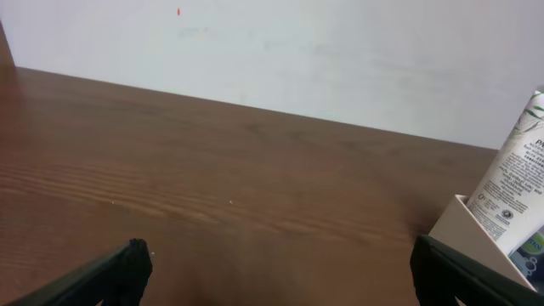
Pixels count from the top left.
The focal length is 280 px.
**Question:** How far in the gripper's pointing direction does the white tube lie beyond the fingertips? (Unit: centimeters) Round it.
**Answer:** 12 cm

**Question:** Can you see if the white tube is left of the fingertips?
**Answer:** no

